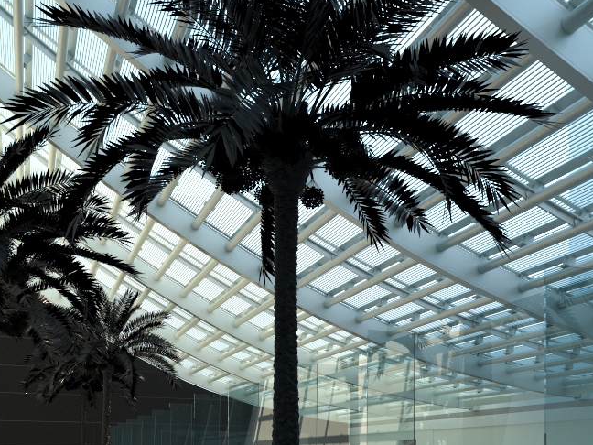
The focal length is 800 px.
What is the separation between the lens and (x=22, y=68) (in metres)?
18.4

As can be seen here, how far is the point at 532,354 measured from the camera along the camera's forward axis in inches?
234

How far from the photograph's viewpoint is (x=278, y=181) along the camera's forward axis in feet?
27.4

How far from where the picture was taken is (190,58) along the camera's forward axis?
8205mm

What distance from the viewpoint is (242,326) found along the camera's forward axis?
2620 cm

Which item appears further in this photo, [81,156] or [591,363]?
[81,156]

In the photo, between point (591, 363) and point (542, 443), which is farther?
point (542, 443)

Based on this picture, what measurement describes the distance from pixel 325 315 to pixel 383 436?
1323 cm

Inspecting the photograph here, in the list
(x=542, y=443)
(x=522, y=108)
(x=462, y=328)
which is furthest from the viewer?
(x=522, y=108)

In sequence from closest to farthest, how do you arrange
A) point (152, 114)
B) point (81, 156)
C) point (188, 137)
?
point (188, 137) < point (152, 114) < point (81, 156)

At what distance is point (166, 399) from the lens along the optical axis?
122 feet

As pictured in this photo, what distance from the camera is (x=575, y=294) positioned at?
202 inches

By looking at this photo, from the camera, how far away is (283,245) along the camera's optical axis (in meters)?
8.24

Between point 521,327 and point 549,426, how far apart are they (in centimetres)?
139

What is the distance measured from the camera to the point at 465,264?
15.3 metres

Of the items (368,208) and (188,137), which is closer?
(188,137)

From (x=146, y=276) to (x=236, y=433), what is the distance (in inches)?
537

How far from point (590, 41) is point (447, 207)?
11.5ft

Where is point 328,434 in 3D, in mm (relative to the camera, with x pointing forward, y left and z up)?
(9782, -385, -2615)

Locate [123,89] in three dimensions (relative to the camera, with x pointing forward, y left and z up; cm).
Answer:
(815, 161, 120)

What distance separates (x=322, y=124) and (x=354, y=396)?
3015 mm

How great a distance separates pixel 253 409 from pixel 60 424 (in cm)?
2532

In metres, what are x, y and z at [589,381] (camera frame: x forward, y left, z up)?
(5.01, -1.90, -0.99)
